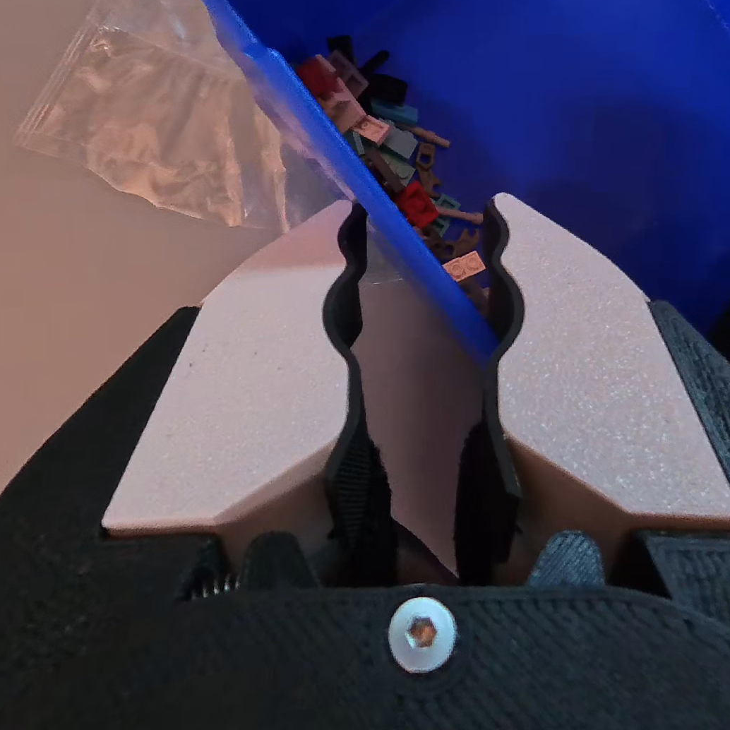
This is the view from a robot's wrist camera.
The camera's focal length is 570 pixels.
viewer distance to the surface at (615, 445): 2.8 inches.
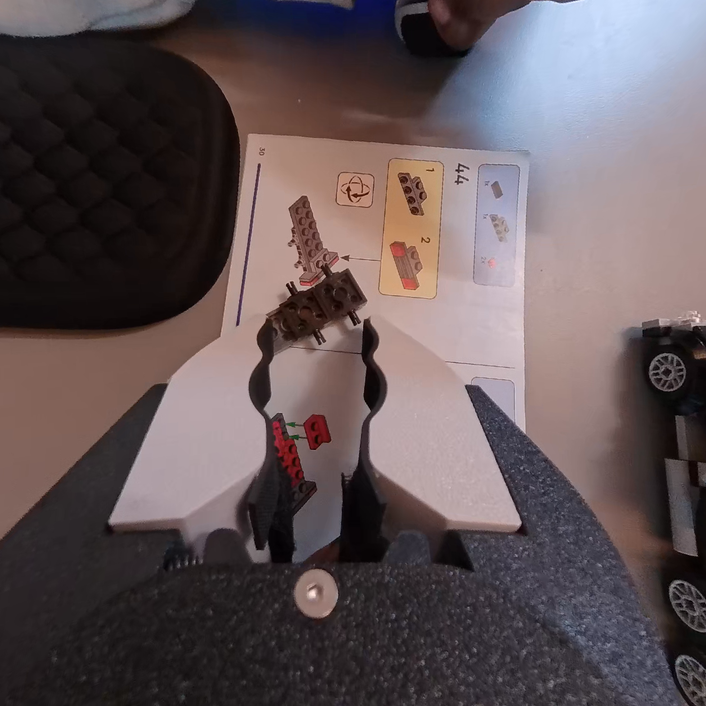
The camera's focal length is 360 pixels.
viewer distance to the surface at (466, 246): 6.4 inches.
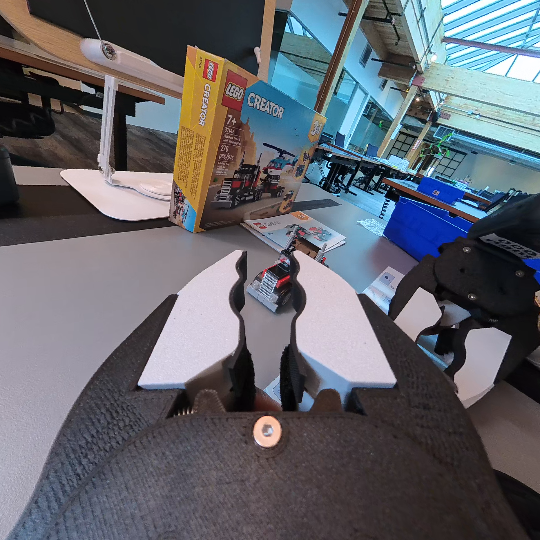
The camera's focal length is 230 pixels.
viewer distance to the surface at (85, 377): 5.6 inches.
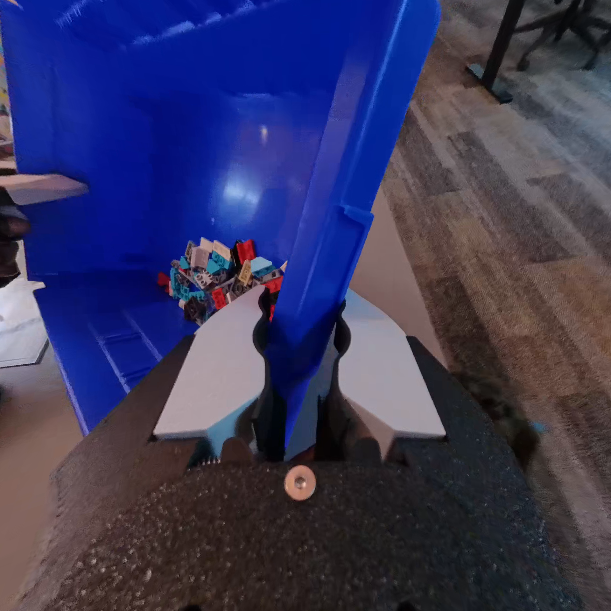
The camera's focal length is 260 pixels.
viewer distance to the surface at (599, 343): 33.9 inches.
